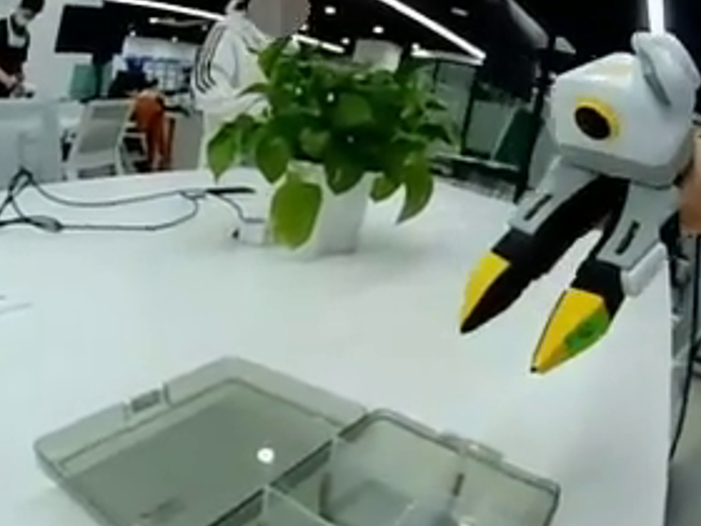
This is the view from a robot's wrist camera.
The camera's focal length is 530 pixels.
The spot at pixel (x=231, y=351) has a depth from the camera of 43.1 centimetres.
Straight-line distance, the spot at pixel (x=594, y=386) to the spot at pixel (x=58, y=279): 58.3 centimetres.
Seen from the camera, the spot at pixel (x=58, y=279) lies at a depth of 52.6 centimetres.
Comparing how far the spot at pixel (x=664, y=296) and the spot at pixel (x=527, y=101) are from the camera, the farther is the spot at pixel (x=527, y=101).
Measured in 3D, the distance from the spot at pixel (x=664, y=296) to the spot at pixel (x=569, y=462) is 78.8 centimetres.
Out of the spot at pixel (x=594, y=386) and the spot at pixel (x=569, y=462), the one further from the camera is the spot at pixel (x=594, y=386).
